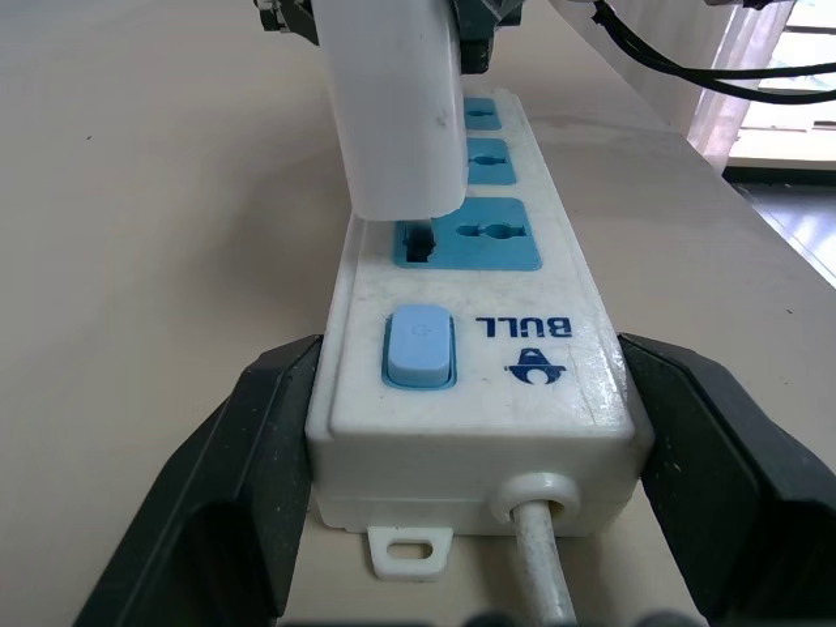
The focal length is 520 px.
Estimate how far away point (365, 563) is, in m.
0.094
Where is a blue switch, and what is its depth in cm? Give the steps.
Pixel: (419, 345)
Edge pixels: (384, 346), (453, 346)
Apparent span = 453 − 384 = 69 px
Actual span ≈ 1.2 cm
Depth = focal length × actual span ÷ apparent span = 520 × 1.2 ÷ 69 = 9.0 cm
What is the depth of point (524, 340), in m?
0.096
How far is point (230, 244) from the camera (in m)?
0.162
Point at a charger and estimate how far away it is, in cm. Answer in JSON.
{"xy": [392, 106], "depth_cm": 8.5}
